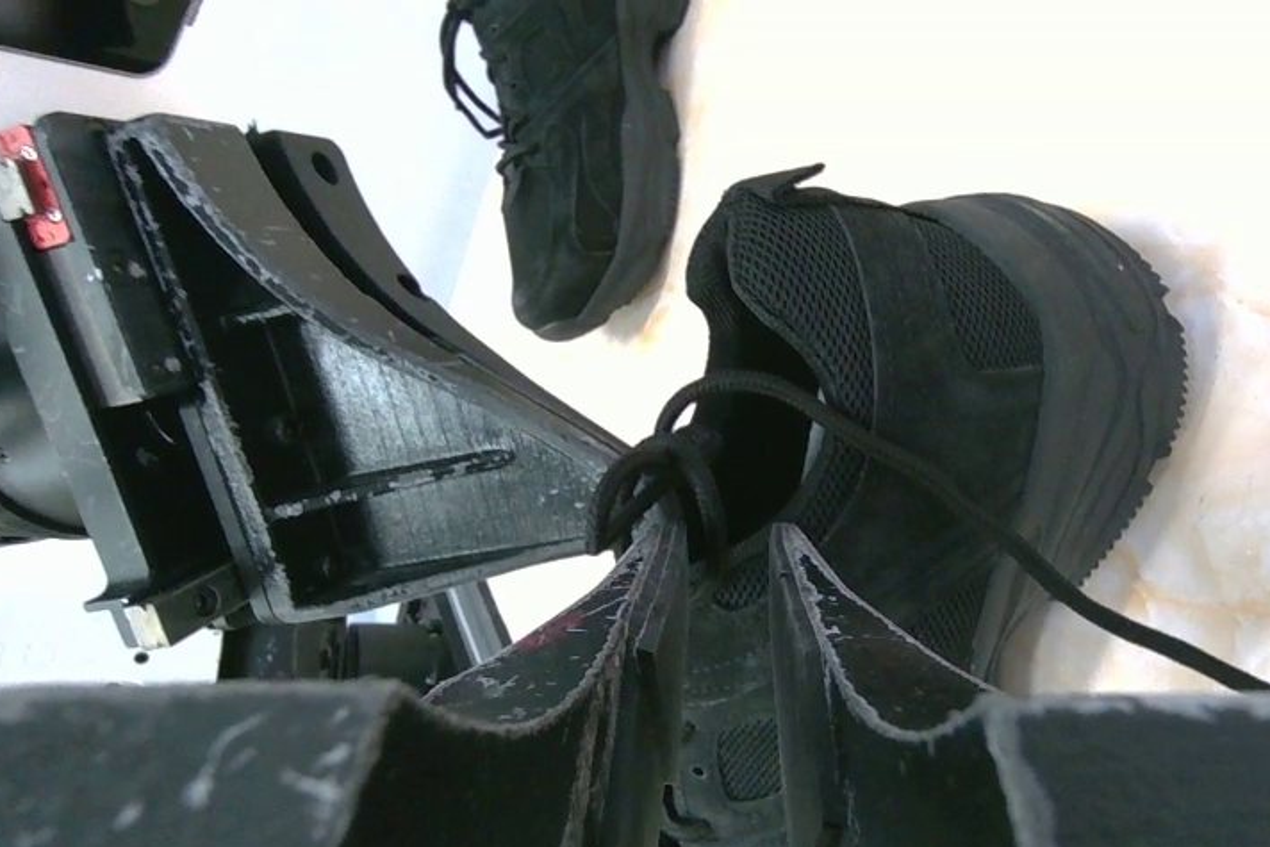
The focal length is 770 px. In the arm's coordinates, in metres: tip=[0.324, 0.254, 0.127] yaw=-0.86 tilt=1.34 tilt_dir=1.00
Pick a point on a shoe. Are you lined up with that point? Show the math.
Shoe: at (584, 123)
Going straight down, the gripper lands at: (1037, 589)
Gap right in the image ≈ -0.176 m
Gap up in the image ≈ 0.244 m
Image right, in the arm's axes = (cos(yaw), sin(yaw)) = (cos(-0.86), sin(-0.86)) = (0.652, -0.758)
Image up, in the arm's axes = (-sin(yaw), cos(yaw)) = (0.758, 0.652)
Move = gap right · image right + gap up · image up = -0.176 · (0.652, -0.758) + 0.244 · (0.758, 0.652) = (0.070, 0.292) m
New position = tip + move = (0.324, 0.254) + (0.070, 0.292) = (0.394, 0.546) m
Distance to move = √(0.070² + 0.292²) = 0.300 m
Lined up (within 0.02 m)? 0.300 ≥ 0.02, so no
